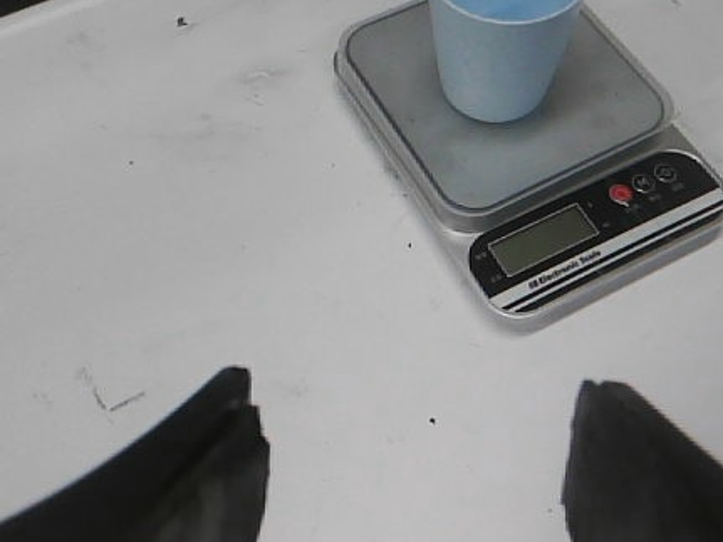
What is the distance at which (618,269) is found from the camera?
39.5 centimetres

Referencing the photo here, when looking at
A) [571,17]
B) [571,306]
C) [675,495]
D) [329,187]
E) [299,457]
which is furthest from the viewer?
[329,187]

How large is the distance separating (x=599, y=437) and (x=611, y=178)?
332mm

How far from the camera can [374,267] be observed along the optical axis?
42.6cm

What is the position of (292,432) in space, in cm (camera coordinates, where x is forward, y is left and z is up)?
(38.6, 3.1, -7.4)

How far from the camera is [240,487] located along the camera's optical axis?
0.111 metres

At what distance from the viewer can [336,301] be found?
1.371 feet

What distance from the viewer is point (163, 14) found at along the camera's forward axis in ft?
1.725

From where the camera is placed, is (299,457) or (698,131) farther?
(698,131)

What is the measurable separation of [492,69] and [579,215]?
89mm

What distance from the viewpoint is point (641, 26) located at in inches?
19.75

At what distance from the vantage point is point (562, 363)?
1.291 feet

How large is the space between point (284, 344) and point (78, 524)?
1.079 feet

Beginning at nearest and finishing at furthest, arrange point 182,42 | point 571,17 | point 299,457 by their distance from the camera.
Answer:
point 571,17, point 299,457, point 182,42

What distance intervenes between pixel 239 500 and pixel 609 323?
0.325 meters

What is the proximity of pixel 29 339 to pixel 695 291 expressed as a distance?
0.331 m

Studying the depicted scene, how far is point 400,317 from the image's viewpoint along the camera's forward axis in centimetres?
41.1

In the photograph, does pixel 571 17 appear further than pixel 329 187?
No

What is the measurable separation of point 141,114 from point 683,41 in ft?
1.081

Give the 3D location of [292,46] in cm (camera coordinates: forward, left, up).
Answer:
(50.7, 4.2, 13.8)

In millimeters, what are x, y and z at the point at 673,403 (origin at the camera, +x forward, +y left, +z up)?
(380, -147, -62)

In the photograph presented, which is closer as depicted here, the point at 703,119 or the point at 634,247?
the point at 634,247

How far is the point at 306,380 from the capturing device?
15.68 inches
